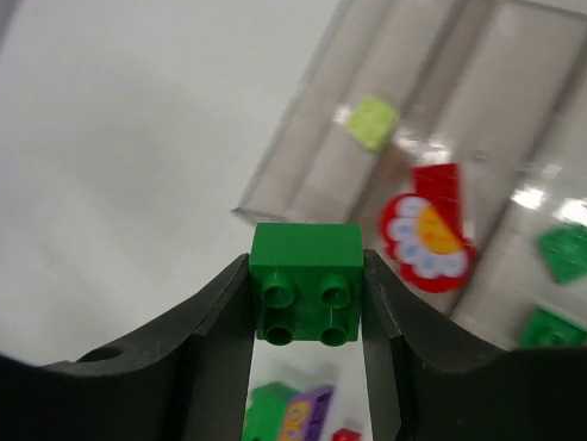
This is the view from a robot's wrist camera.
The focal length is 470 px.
Is the single green brick at (x=306, y=286) located more distant from the camera compared to the spot at (x=316, y=386)?
=> no
Find the depth of the spot at (x=362, y=420). Give it in inches. Round it.
=> 13 in
What is the depth value of the spot at (x=493, y=19) (inches)? Round it.
=> 13 in
Estimate how far from the lens the spot at (x=369, y=91) is. Give it in inches. Round it.
=> 14 in
From the camera's point of view, which is nearer: the spot at (x=211, y=216) or the spot at (x=405, y=418)?
=> the spot at (x=405, y=418)
How much distance lies between the single green brick at (x=306, y=286) and the spot at (x=211, y=216), point to point (inches)? Round it.
=> 12 in
how far away is the spot at (x=383, y=48) from the camera in this shot
Give it in inches. Round it.
=> 14 in
Estimate the true distance between the spot at (x=362, y=420) and the spot at (x=383, y=48). Give it in inches. Round it.
=> 11 in
